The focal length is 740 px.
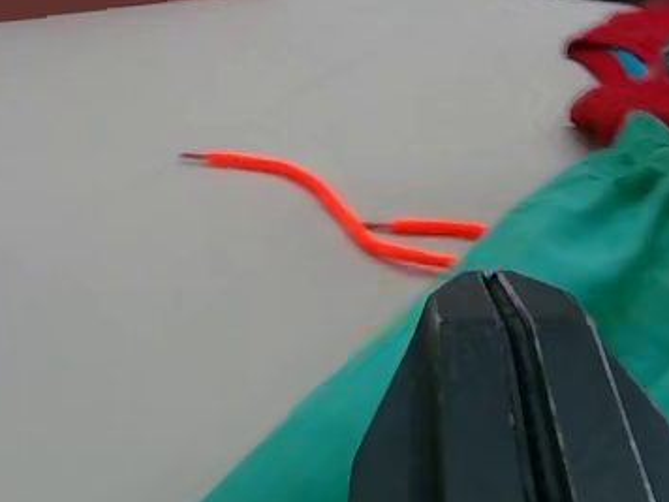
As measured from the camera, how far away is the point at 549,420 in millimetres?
64

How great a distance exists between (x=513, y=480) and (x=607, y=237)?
162 millimetres

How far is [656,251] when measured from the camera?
0.20 m

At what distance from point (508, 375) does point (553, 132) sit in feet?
1.08

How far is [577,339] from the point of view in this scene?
0.240 ft

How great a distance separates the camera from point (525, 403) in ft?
0.22

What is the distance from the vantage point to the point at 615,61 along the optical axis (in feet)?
1.48

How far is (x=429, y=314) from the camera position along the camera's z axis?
8.0 centimetres

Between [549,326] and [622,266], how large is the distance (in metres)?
0.13

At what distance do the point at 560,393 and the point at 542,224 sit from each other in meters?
0.15

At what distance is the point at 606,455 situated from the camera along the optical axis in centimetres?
6.1

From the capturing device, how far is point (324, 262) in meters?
0.27

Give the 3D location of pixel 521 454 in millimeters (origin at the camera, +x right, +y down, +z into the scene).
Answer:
(16, 17, 62)

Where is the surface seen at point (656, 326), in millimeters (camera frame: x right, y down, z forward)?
(85, 20, 187)

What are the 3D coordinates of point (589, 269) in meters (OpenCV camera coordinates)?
(0.069, 0.005, 0.196)

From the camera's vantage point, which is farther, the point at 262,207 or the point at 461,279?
the point at 262,207

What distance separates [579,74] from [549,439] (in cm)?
44.0

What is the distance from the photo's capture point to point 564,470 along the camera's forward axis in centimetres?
6.0
